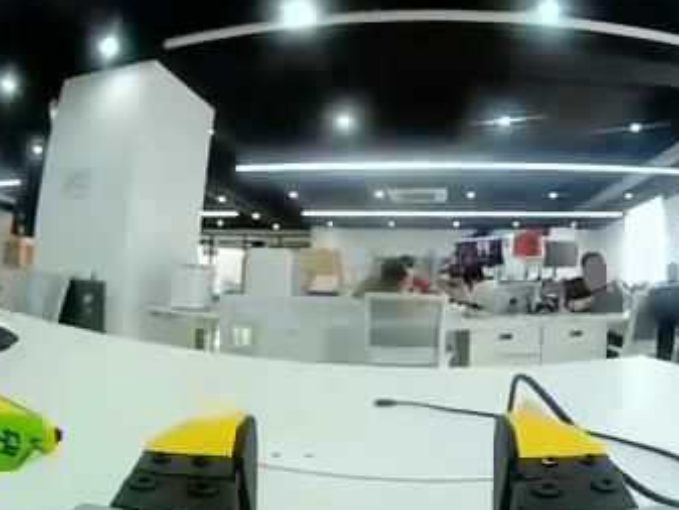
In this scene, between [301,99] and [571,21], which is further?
[301,99]

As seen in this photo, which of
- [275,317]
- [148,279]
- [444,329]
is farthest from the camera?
[148,279]

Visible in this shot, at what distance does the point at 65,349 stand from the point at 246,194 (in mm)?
4637

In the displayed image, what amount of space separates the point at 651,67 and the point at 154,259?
4331 mm

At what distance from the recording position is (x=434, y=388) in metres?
0.758

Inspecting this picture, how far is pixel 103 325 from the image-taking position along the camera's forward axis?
2.422m

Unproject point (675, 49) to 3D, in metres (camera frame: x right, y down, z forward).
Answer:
(2.734, -1.608, 2.359)

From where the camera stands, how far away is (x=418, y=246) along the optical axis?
5483 millimetres

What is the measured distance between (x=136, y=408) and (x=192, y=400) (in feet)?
0.328

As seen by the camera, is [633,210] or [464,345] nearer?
[464,345]

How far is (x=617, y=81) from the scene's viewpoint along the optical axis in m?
3.047

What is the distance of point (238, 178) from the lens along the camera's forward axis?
5318 millimetres

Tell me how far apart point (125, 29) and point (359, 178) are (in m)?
3.221

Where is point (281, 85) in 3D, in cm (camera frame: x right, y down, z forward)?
(-56.6, -156.8, 374.5)

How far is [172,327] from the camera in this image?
3049 millimetres

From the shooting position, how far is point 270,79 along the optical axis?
11.943ft

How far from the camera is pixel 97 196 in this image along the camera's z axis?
2577mm

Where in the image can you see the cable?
[663,452]
